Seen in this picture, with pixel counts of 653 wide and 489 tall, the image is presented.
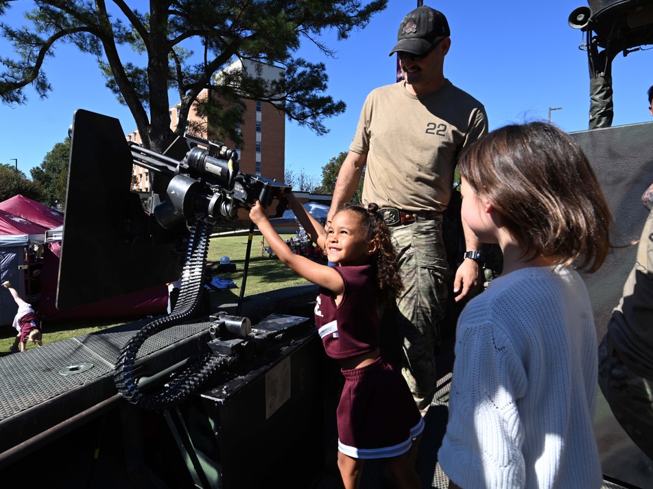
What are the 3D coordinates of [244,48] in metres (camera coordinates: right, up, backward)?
(-1.58, 3.78, -8.18)

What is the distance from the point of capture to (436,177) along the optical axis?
2295mm

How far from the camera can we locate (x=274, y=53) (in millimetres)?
8303

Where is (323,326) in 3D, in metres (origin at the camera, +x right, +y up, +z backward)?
(-0.01, -0.37, -1.93)

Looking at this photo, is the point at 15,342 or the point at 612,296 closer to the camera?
the point at 612,296

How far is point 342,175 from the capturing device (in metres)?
2.61

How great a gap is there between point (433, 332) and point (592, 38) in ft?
7.04

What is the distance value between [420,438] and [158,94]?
8.21 m

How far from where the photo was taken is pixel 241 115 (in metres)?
9.68

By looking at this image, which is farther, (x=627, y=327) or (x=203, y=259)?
(x=203, y=259)

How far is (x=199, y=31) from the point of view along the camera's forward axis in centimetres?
854

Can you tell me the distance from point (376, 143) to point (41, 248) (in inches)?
313

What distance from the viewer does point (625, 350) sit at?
1278 mm

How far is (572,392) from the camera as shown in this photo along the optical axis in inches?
41.1

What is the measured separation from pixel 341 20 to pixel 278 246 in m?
9.11

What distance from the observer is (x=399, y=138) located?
2.33 m

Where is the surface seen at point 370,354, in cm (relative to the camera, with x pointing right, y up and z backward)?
(19, -49, -189)

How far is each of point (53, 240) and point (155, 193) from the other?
24.2 feet

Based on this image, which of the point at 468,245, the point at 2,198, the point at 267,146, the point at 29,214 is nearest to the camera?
the point at 468,245

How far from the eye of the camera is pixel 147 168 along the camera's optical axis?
1950mm

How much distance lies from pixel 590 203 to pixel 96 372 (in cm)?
157

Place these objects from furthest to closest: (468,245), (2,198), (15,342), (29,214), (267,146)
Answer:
1. (267,146)
2. (2,198)
3. (29,214)
4. (15,342)
5. (468,245)

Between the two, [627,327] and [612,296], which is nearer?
[627,327]
